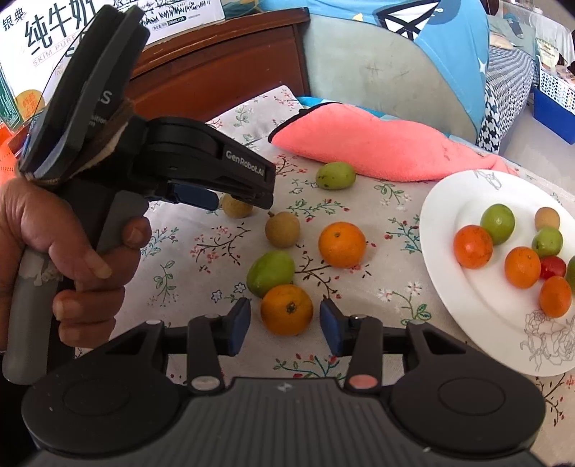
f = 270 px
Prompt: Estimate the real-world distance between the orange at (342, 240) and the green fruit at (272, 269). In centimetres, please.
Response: 5.0 cm

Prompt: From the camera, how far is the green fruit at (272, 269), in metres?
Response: 0.173 m

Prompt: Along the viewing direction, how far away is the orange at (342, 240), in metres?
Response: 0.174 m

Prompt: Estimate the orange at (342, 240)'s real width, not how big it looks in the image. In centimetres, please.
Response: 3.3 cm

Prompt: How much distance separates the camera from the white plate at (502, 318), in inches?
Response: 5.1 in

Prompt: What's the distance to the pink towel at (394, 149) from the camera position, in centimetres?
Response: 24.4 cm

